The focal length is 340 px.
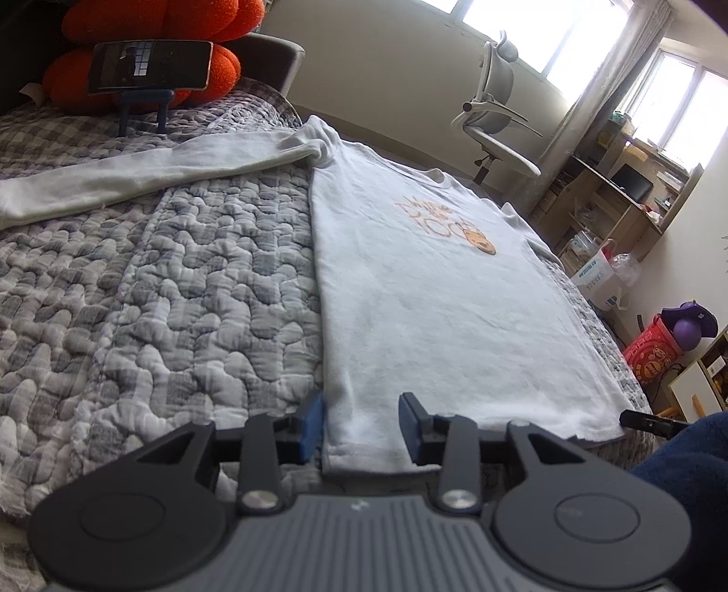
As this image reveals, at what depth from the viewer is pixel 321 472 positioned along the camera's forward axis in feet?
0.450

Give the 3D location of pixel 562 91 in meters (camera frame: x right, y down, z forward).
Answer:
(1.516, -1.704, 1.758)

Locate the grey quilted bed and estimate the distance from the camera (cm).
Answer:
(159, 296), 16.9 cm

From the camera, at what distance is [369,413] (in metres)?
0.165

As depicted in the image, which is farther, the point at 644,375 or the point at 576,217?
the point at 576,217

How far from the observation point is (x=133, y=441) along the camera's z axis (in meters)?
0.112

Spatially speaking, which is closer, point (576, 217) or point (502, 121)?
point (502, 121)

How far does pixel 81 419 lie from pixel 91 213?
0.184 meters

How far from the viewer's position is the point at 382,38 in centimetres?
156.5

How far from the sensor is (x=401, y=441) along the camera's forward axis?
16.0cm

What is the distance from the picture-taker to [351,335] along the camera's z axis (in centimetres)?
19.3

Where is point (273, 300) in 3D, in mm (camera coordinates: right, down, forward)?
(-49, -12, 194)

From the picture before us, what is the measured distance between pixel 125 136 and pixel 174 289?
0.295m

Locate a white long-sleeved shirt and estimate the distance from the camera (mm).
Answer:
[428, 292], 265 mm

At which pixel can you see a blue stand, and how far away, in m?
(145,96), 0.273 m

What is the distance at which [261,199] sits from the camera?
26.9 centimetres

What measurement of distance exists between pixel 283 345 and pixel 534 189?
2.515m

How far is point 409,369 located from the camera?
199mm

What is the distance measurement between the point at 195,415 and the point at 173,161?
26.6 centimetres

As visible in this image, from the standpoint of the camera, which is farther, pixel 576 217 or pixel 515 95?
pixel 576 217
